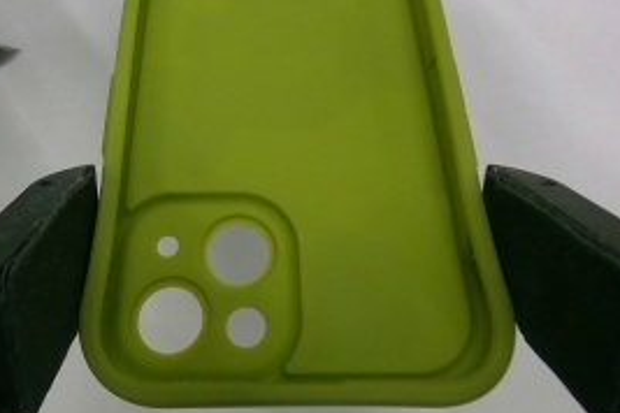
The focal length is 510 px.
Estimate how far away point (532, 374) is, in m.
0.184
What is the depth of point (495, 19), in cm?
24.0
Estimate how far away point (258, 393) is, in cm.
7.9
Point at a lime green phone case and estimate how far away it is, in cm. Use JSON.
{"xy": [289, 128], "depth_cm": 10.0}
